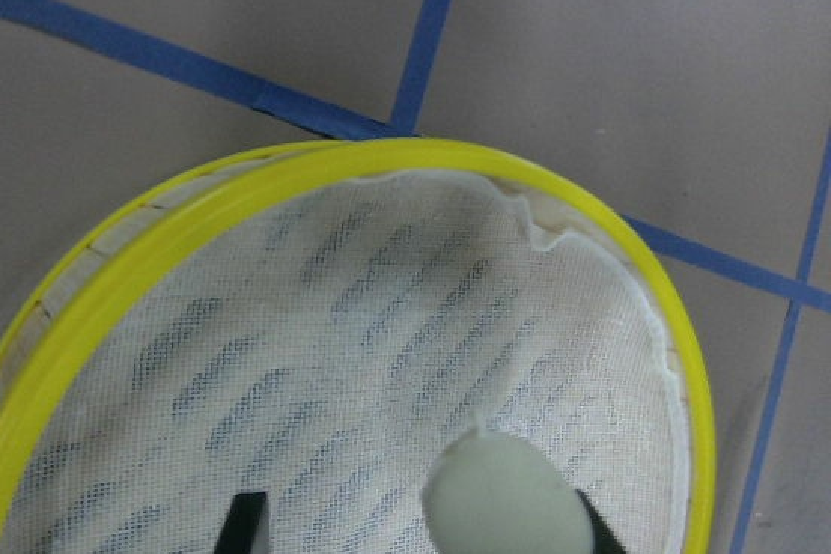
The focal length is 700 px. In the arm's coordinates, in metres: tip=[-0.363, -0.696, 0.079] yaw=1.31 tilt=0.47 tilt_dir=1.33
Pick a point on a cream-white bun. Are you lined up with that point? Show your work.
Cream-white bun: pixel (508, 520)
Where the gripper would land: (407, 524)
Gap right in the picture ≈ 0.008 m
Gap up in the picture ≈ 0.010 m
Picture right, in the arm's axes = (cos(yaw), sin(yaw)) = (cos(1.31), sin(1.31)) = (0.258, 0.966)
Picture up, in the arm's axes = (-sin(yaw), cos(yaw)) = (-0.966, 0.258)
Move = gap right × picture right + gap up × picture up = 0.008 × (0.258, 0.966) + 0.010 × (-0.966, 0.258) = (-0.008, 0.010) m
Target = tip + move = (-0.363, -0.696) + (-0.008, 0.010) = (-0.371, -0.686) m
Distance to move = √((-0.008)² + 0.010²) = 0.013 m
Lined up (within 0.02 m)? 0.013 < 0.02, so yes
